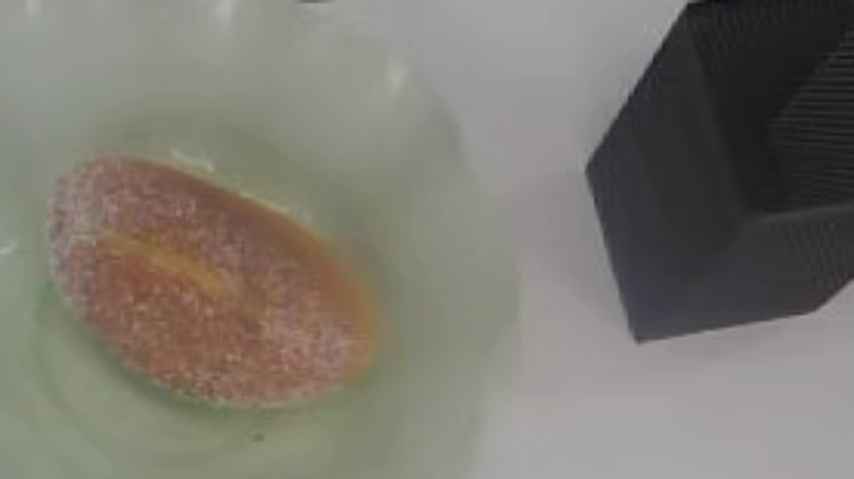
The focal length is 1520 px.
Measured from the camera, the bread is 46.6 cm away.
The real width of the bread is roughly 6.5 cm.
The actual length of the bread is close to 11.1 cm.
